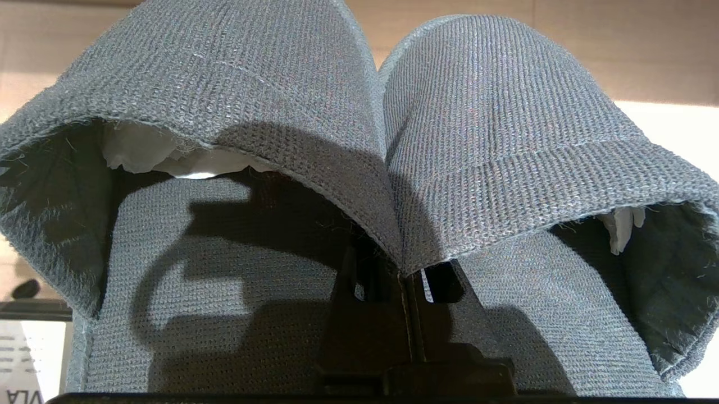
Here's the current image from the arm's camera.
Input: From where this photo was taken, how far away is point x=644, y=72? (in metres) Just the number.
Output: 0.595
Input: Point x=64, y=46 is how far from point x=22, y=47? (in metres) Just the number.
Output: 0.068
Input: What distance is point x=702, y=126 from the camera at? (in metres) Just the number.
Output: 0.588
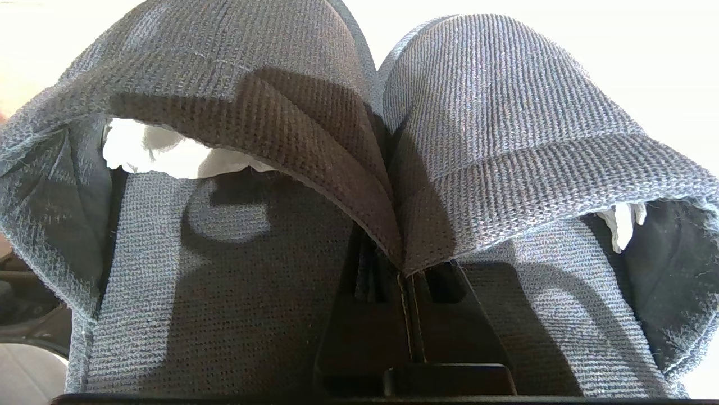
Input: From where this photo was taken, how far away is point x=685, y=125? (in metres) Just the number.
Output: 0.403
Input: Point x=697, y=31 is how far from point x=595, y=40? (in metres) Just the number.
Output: 0.099
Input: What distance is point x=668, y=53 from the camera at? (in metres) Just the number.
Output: 0.375
